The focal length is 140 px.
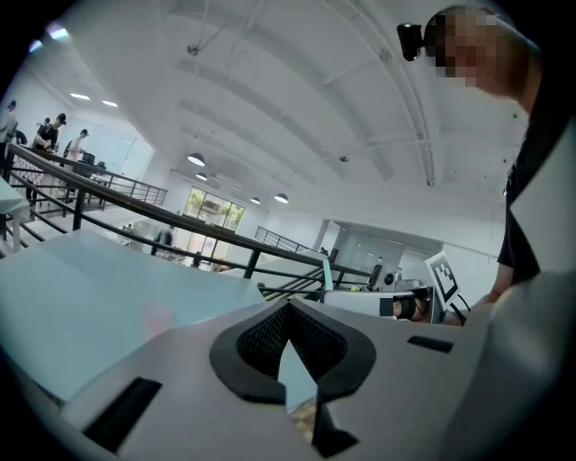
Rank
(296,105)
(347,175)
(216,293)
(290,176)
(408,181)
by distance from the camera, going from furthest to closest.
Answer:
1. (290,176)
2. (347,175)
3. (408,181)
4. (296,105)
5. (216,293)

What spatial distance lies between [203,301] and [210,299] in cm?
3.7

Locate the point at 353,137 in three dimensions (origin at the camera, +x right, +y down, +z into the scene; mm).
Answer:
(1486, -2134, 2536)

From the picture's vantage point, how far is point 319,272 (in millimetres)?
3851

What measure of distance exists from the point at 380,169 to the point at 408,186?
971 mm

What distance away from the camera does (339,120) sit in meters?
2.256

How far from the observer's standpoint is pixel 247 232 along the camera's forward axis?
7.187 m

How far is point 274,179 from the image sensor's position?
5650 millimetres

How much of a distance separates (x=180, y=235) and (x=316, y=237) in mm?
7656

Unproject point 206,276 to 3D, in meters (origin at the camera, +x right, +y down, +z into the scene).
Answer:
(-0.496, 0.278, 0.744)

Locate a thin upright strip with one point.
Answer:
(326,271)

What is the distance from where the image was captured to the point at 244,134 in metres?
3.563

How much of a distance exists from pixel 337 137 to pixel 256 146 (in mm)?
2451

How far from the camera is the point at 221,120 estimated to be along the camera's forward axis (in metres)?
3.184

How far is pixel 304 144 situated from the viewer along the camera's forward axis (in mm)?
3373

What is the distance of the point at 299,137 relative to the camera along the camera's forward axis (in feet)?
10.244

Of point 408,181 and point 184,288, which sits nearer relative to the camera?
point 184,288

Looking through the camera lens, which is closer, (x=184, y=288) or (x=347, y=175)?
(x=184, y=288)
